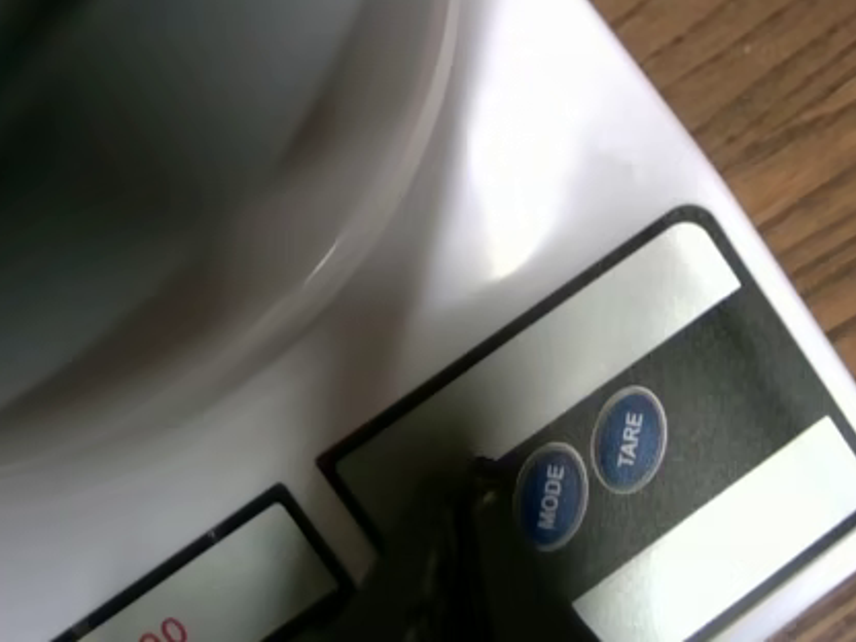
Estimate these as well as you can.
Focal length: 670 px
> length the tare button at column 628, row 439 please
about 0.6 inches
> Can I get the width of the tare button at column 628, row 439?
about 0.4 inches
